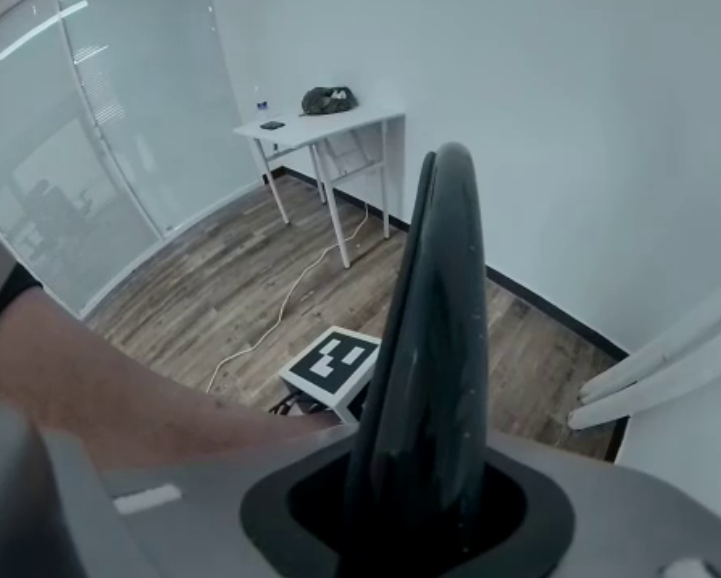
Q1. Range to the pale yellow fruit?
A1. This photo doesn't show any pale yellow fruit.

Q2. Give me the range from the camera to the spot at pixel (421, 83).
A2. About 35.7 inches from the camera.

Q3. Estimate the real-world distance between the spot at pixel (302, 318) and the spot at pixel (621, 323).
A3. Estimated: 64.3 inches.

